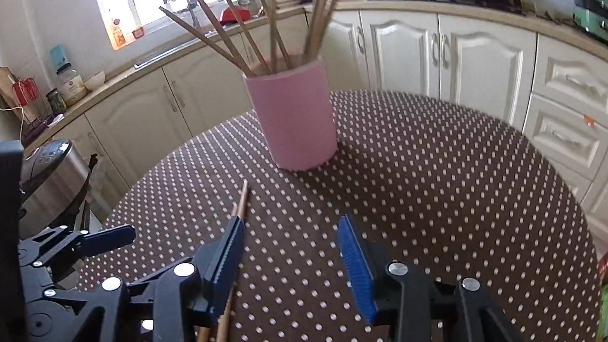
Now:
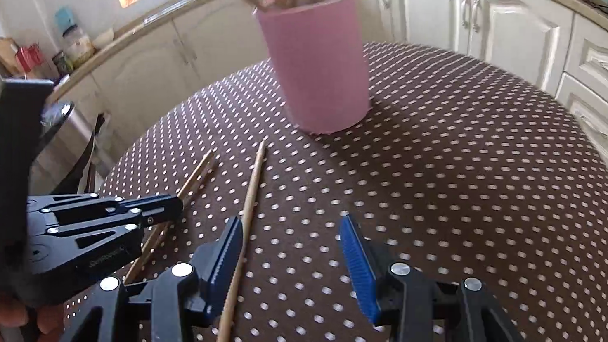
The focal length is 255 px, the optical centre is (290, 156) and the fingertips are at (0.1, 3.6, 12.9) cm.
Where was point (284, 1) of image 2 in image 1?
[266, 65]
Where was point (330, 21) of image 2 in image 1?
[303, 83]
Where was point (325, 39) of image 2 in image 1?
[298, 97]
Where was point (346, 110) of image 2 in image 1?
[319, 151]
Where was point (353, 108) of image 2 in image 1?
[324, 149]
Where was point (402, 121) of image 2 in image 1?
[368, 160]
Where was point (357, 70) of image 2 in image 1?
[326, 120]
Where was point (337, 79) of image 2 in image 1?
[309, 126]
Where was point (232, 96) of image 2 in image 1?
[224, 142]
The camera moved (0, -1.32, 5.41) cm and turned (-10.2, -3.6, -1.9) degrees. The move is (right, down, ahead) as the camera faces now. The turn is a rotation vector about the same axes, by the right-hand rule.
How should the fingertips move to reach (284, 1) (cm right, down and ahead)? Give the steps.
Same point in image 1: (266, 65)
Lens distortion: too large to triangulate
Depth ≈ 17.2 cm
Right of the camera ≈ -0.5 cm
Down from the camera ≈ -12.1 cm
Offset = (right, down, depth) - fingertips = (-0.5, -12.1, 17.2) - (0.1, 3.6, 12.9) = (-0.6, -15.7, 4.3) cm
Would the fingertips close on that exact spot? no
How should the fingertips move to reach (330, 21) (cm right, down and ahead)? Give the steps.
Same point in image 1: (303, 83)
Lens distortion: too large to triangulate
Depth ≈ 14.6 cm
Right of the camera ≈ 2.5 cm
Down from the camera ≈ -8.7 cm
Offset = (right, down, depth) - fingertips = (2.5, -8.7, 14.6) - (0.1, 3.6, 12.9) = (2.4, -12.3, 1.7) cm
Would the fingertips close on that exact spot? no
